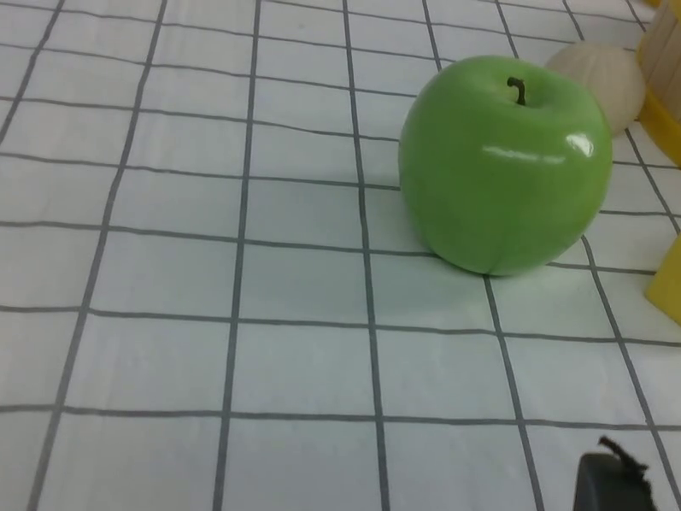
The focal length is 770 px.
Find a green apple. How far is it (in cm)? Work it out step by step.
Pixel: (507, 135)
Opposite edges: (467, 269), (535, 66)
Span in the image = √((535 - 467)² + (269 - 66)²) = 214 px
True span ≈ 7.7 cm
Distance = focal length × true span / span in the image = 770 × 7.7 / 214 = 27.7 cm
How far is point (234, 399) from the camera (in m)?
0.240
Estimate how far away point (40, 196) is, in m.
0.284
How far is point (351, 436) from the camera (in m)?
0.240
